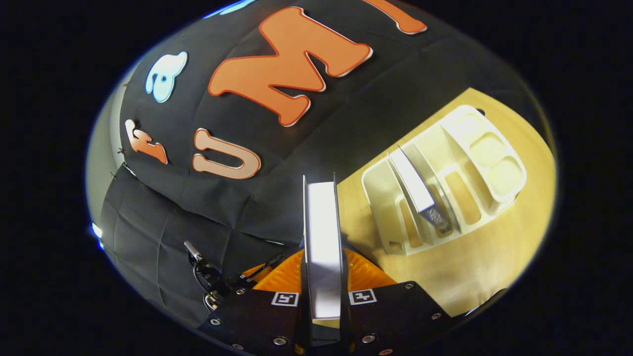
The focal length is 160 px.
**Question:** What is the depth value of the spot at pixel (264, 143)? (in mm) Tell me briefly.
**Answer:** Roughly 493mm from the viewpoint.

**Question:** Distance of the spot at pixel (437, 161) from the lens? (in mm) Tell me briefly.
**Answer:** It's roughly 334mm from the lens.

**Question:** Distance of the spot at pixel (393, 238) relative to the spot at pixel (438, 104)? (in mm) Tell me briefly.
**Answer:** Best guess: 565mm.

